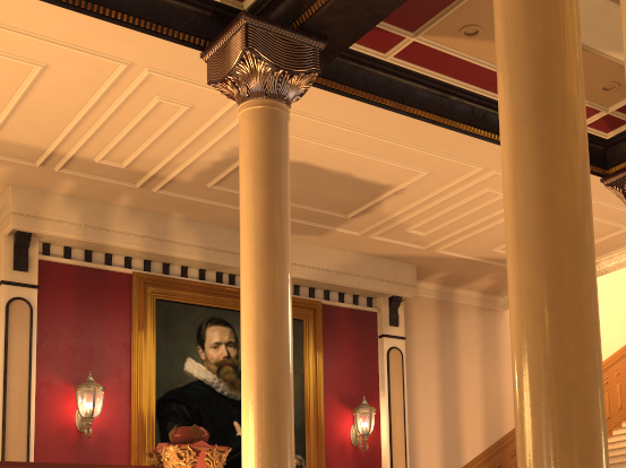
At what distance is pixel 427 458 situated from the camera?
13.5 meters

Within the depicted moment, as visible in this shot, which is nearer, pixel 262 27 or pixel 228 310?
pixel 262 27

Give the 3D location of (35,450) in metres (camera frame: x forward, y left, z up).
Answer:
(10.51, 2.89, -2.28)

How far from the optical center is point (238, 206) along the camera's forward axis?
37.9ft

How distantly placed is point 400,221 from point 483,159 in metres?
1.83

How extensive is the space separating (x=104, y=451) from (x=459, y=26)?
19.6ft

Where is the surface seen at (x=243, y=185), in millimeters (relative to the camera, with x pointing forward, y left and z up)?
(7090, 476, 311)

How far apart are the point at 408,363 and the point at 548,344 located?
1030 cm

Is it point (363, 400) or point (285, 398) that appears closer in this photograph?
point (285, 398)

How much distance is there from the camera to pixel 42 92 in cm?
912

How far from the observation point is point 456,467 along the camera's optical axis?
13684 millimetres

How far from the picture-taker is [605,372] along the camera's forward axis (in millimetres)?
15950

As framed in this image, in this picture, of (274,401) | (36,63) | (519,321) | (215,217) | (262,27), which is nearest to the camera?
(519,321)

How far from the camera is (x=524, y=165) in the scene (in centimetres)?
387

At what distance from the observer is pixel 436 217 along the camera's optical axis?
11.8 metres

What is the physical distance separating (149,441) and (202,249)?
2318 millimetres

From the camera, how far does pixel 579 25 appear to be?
13.6 feet

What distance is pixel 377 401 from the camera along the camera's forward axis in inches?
512

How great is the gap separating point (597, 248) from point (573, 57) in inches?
372

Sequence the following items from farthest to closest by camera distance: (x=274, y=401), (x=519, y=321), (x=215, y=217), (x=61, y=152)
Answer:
1. (x=215, y=217)
2. (x=61, y=152)
3. (x=274, y=401)
4. (x=519, y=321)

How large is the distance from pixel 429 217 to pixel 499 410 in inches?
159

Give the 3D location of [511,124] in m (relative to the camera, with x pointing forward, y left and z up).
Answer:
(3.98, -0.77, 0.43)

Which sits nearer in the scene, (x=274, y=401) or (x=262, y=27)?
(x=274, y=401)
